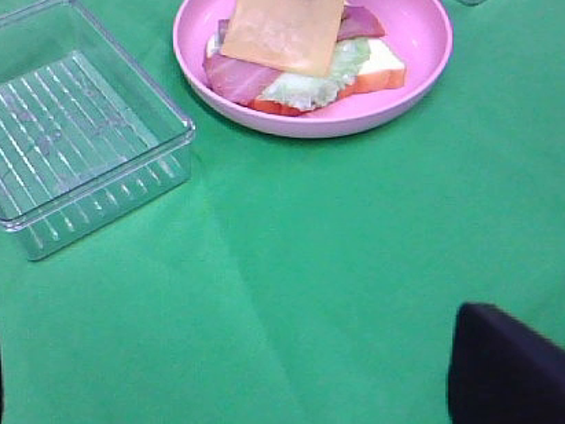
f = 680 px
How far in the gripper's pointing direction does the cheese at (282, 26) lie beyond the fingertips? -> Still 39.3 cm.
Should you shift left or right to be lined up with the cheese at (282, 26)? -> Right!
